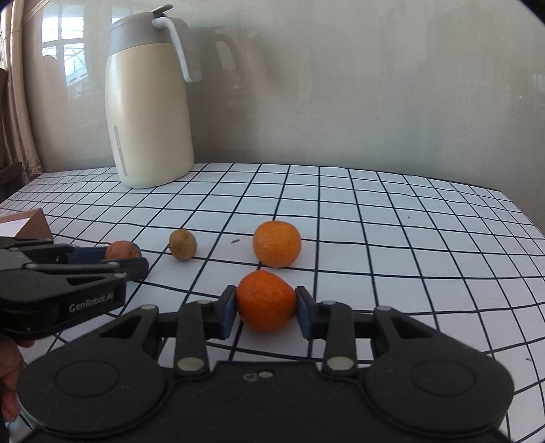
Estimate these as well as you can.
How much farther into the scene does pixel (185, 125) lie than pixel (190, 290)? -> 15.8 cm
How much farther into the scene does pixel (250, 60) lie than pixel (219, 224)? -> 8.2 cm
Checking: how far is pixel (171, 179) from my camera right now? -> 35.9 cm
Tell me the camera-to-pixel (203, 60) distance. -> 35.5 cm
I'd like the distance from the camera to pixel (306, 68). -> 34.0 cm
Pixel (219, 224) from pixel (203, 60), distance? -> 30.5 cm
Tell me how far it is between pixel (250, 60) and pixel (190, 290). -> 36.2 cm
